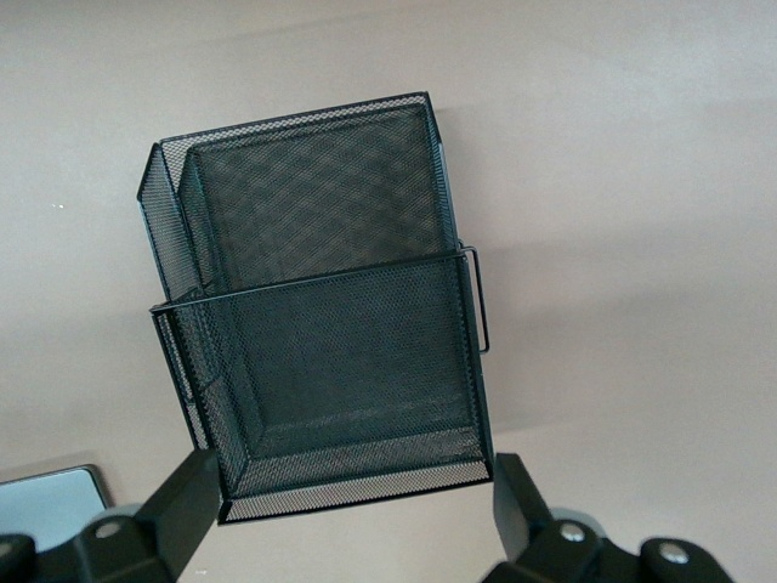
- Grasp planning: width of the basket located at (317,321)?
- 25.2 centimeters
